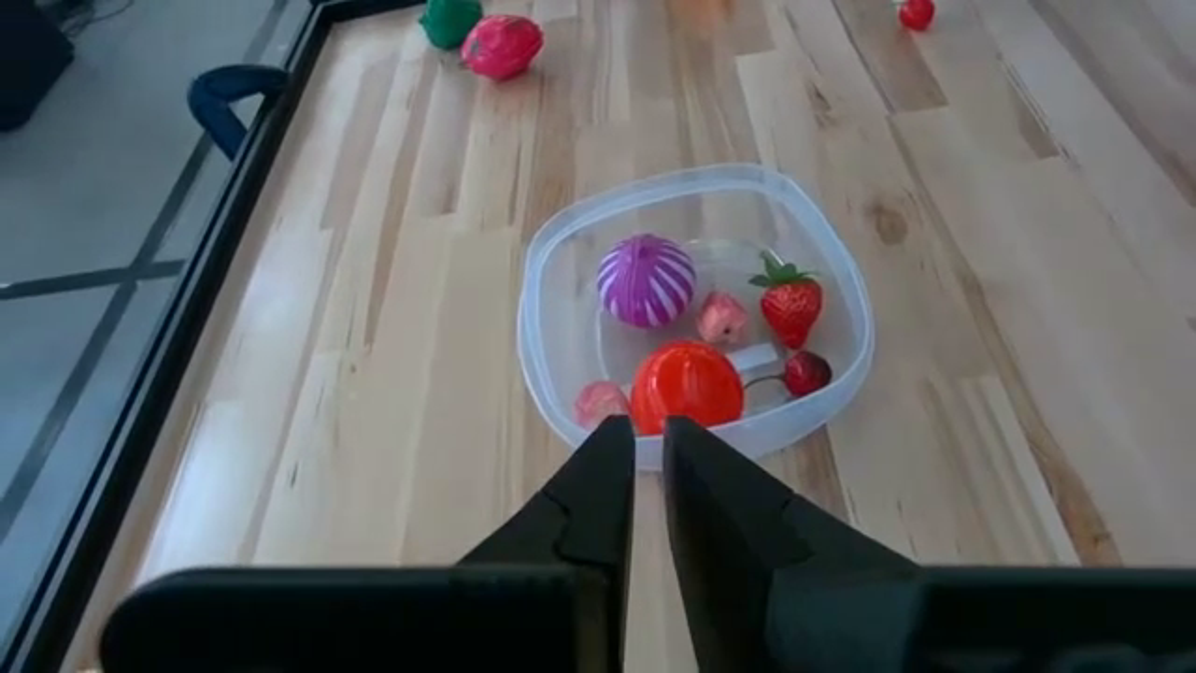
Q: If someone slid the red tomato seen at (686,380) over to the purple-and-white striped toy seen at (645,272), would it travel up or down in the frame?
A: Up
Q: In the camera's frame, what displacement brings the red tomato seen at (686,380) to where the pink toy fruit seen at (720,316) is? Give left/right, up/down and forward/back.
A: Right: 24 millimeters, up: 32 millimeters, forward: 38 millimeters
Q: Does the width of the purple-and-white striped toy seen at (645,272) fall short of 30 millimeters? (Y/N)
A: N
Q: How should the pink toy fruit seen at (720,316) be displaced, using the camera's left/right, up/down and forward/back directions, so that it sits where the strawberry seen at (791,301) is?
A: Right: 36 millimeters, up: 8 millimeters, back: 10 millimeters
